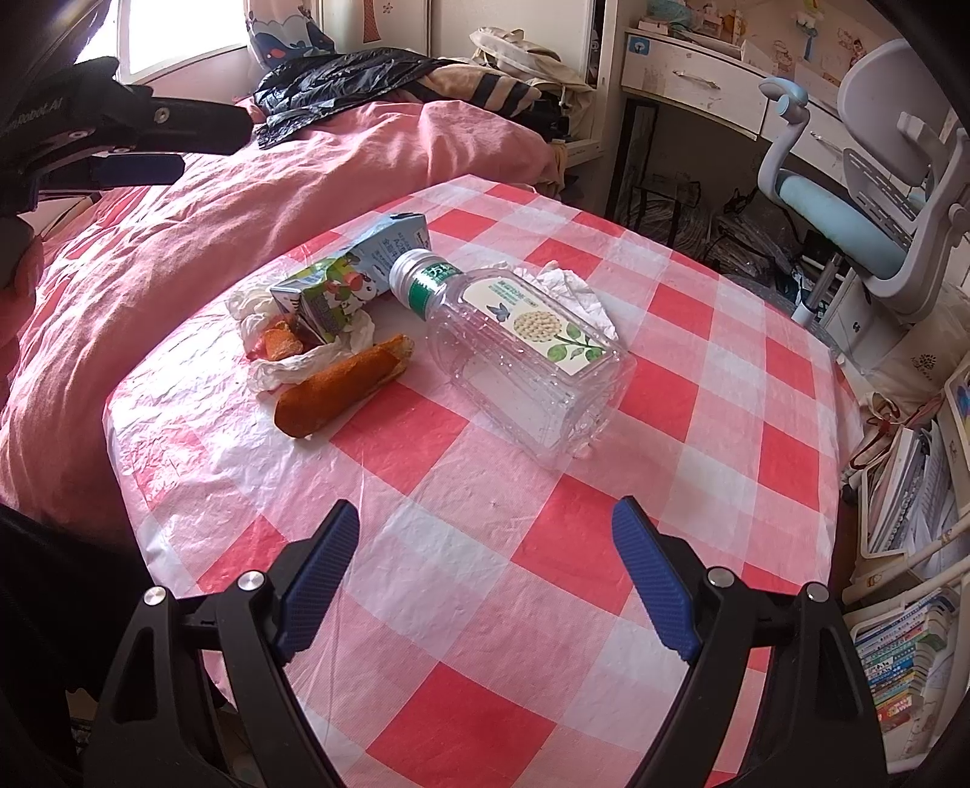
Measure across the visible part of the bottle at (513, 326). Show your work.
Real span ≈ 6.8 cm
Edges: (461, 388), (544, 291)
Span in the image = √((544 − 461)² + (388 − 291)²) = 128 px
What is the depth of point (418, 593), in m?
0.145
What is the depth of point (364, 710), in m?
0.108
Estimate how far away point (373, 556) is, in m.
0.154
